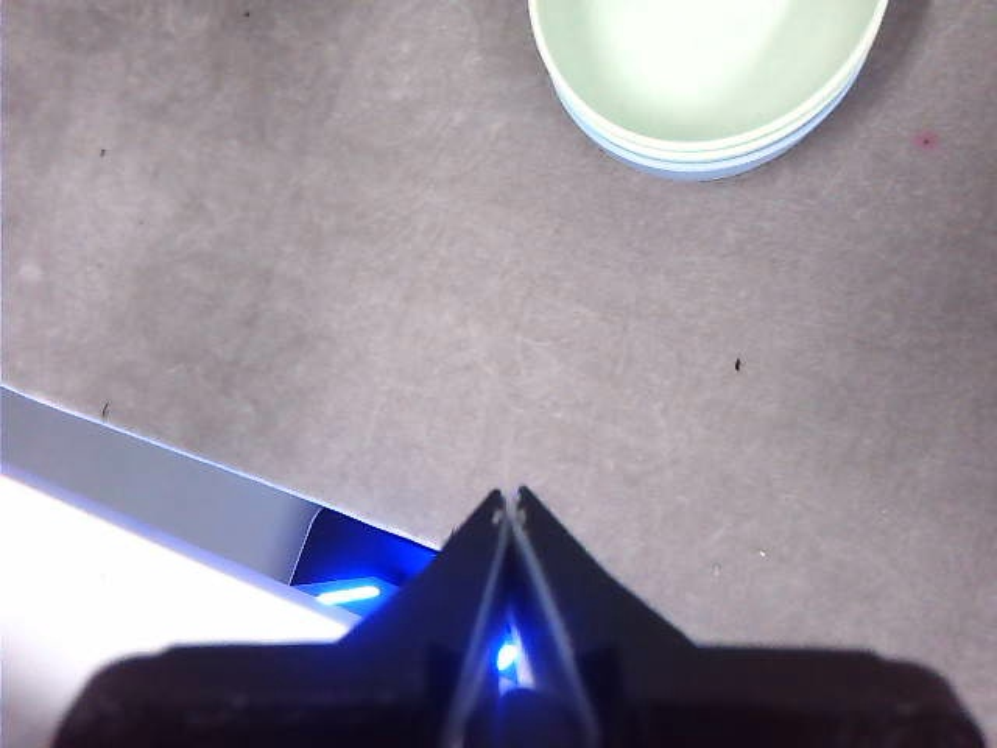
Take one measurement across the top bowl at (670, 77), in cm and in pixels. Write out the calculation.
Real span ≈ 11.1 cm
Edges: (553, 78), (848, 78)
Span in the image = 848 − 553 = 295 px
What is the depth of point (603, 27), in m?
0.354
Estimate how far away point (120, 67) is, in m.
0.434
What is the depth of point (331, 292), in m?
0.383
